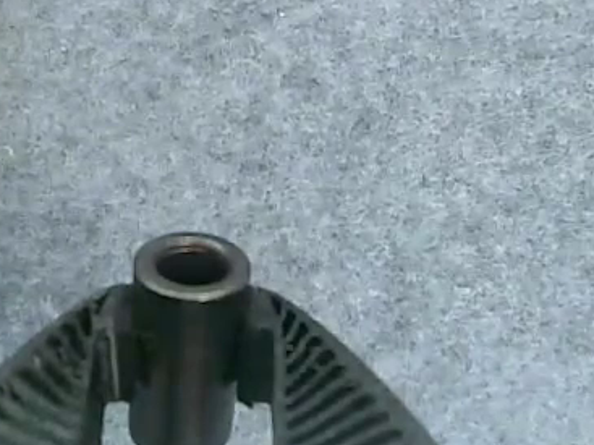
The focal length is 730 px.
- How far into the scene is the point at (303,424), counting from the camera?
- Roughly 9.7 cm.
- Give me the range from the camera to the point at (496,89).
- Roughly 20.4 cm.
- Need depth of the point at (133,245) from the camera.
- Roughly 19.7 cm.
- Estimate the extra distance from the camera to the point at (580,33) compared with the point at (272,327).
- Roughly 9.1 cm.
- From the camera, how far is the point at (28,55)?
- Roughly 21.2 cm.
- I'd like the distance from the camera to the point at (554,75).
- Roughly 20.4 cm.
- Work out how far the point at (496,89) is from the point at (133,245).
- Roughly 10.9 cm.
